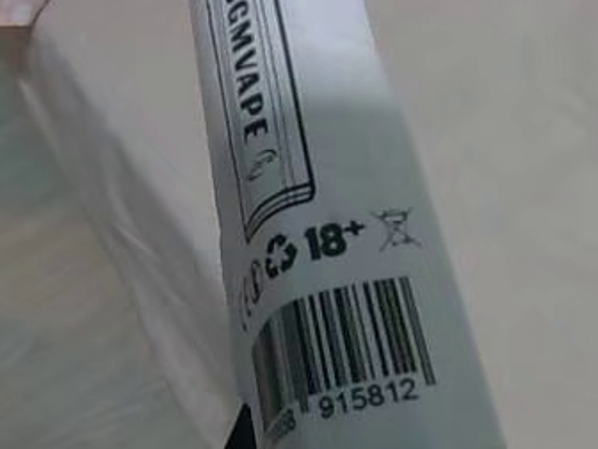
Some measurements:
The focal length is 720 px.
[request] Say how far the long white vape box seen at [323, 209] is from pixel [454, 405].
[reply] 0.021 m
[request] Say the depth of pixel [438, 289].
[reply] 0.066 m
[request] Which lies at a shorter distance from the camera: pixel [454, 405] or pixel [161, 444]?
[reply] pixel [454, 405]
[request] What distance separates the long white vape box seen at [323, 209] from the camera?
[reply] 0.069 m
[request] Pixel [16, 16] and pixel [328, 289]: which is further from the camera?
[reply] pixel [16, 16]
[request] Estimate how far from the lens pixel [271, 41] is.
[reply] 0.086 m
[request] Judge whether pixel [347, 257] lies more than 0.039 m away from the camera. Reply YES or NO.
[reply] YES
